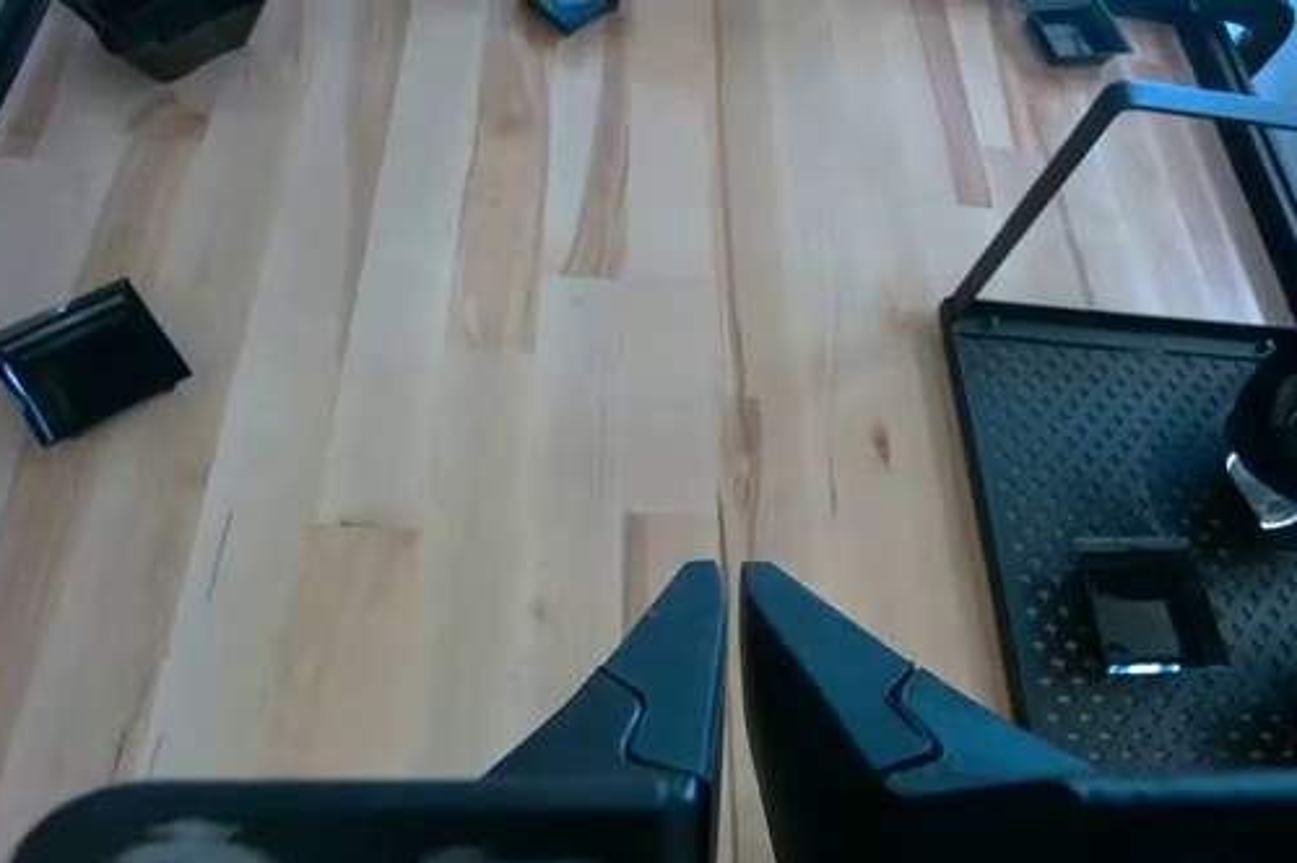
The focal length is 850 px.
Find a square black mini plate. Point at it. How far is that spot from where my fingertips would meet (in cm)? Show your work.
Where the fingertips would meet: at (752, 608), depth ≈ 10.9 cm
Square black mini plate: at (87, 360), depth ≈ 35.5 cm
Ahead = object depth − fingertip depth = 35.5 − 10.9 = 24.6 cm
Right of the fingertips ≈ -25.7 cm
Down from the fingertips ≈ -6.3 cm
Distance = √(ahead² + right² + down²) = √(24.6² + (-25.7)² + (-6.3)²) = 36.1 cm
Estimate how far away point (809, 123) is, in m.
0.51
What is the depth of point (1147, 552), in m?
0.40
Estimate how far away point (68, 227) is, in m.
0.40
